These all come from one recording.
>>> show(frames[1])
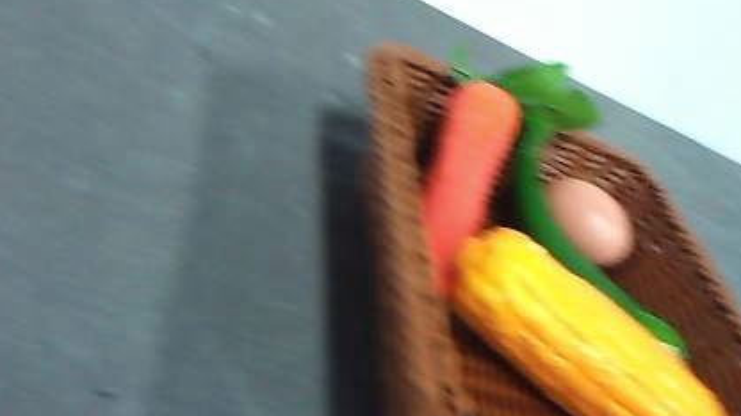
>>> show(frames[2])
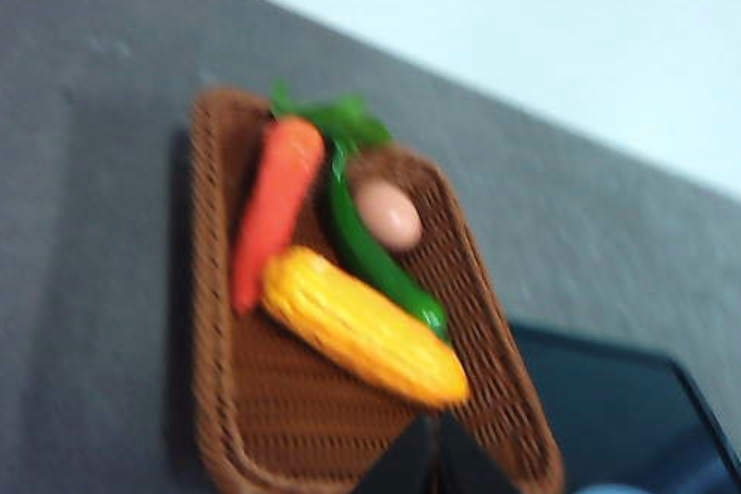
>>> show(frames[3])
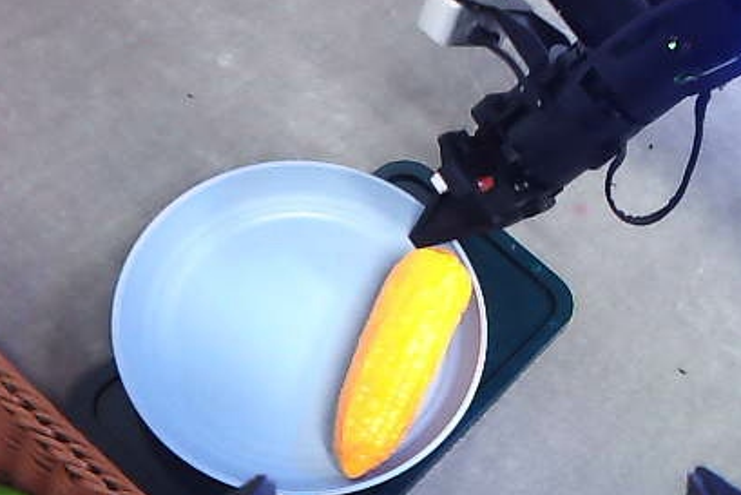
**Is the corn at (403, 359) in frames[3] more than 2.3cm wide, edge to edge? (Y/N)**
Y

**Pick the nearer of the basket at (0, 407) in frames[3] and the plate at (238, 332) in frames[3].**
Between the basket at (0, 407) in frames[3] and the plate at (238, 332) in frames[3], the lens is nearest to the basket.

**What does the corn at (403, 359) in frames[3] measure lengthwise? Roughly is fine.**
The estimate for the length of the corn at (403, 359) in frames[3] is 15cm.

